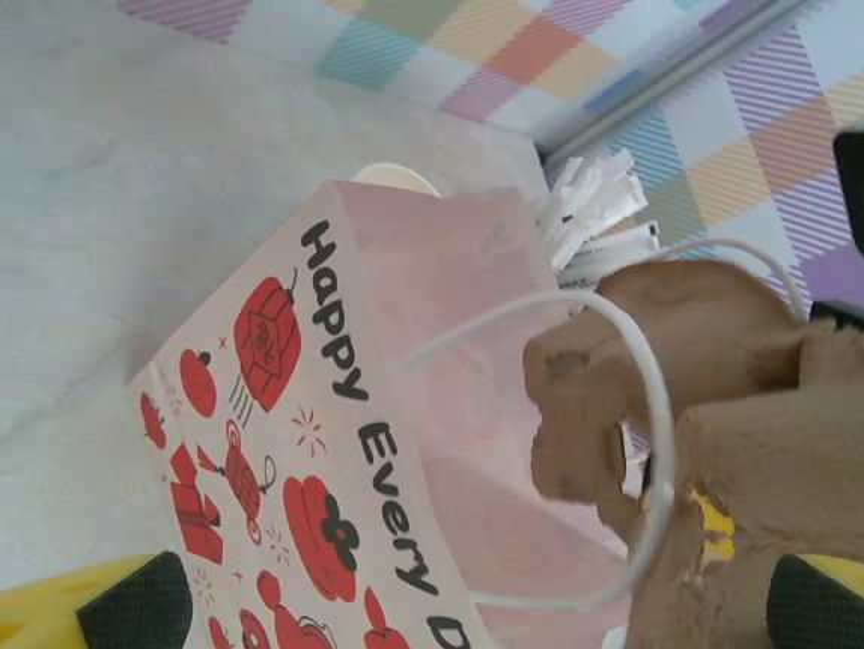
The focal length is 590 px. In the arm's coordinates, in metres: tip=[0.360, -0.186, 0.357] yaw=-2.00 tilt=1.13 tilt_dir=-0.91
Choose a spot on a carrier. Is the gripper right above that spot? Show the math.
Carrier: at (784, 438)
Going straight down, the gripper lands at: (30, 645)
Offset right in the image ~ 0.061 m
Offset up in the image ~ 0.031 m
Image right, in the arm's axes = (cos(yaw), sin(yaw)) = (cos(-2.00), sin(-2.00)) = (-0.416, -0.909)
Image up, in the arm's axes = (-sin(yaw), cos(yaw)) = (0.909, -0.416)
Move = offset right * image right + offset up * image up = 0.061 * (-0.416, -0.909) + 0.031 * (0.909, -0.416) = (0.003, -0.068) m
Target = tip + move = (0.360, -0.186) + (0.003, -0.068) = (0.363, -0.254) m
Distance to move = sqrt(0.003**2 + (-0.068)**2) = 0.068 m
Lined up (within 0.02 m)? 0.068 >= 0.02, so no
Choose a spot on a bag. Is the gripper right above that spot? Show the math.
Bag: at (346, 452)
Going straight down, the gripper lands at: (30, 645)
Offset right in the image ~ 0.046 m
Offset up in the image ~ 0.062 m
Image right, in the arm's axes = (cos(yaw), sin(yaw)) = (cos(-2.00), sin(-2.00)) = (-0.416, -0.909)
Image up, in the arm's axes = (-sin(yaw), cos(yaw)) = (0.909, -0.416)
Move = offset right * image right + offset up * image up = 0.046 * (-0.416, -0.909) + 0.062 * (0.909, -0.416) = (0.037, -0.068) m
Target = tip + move = (0.360, -0.186) + (0.037, -0.068) = (0.397, -0.254) m
Distance to move = sqrt(0.037**2 + (-0.068)**2) = 0.077 m
Lined up (within 0.02 m)? 0.077 >= 0.02, so no
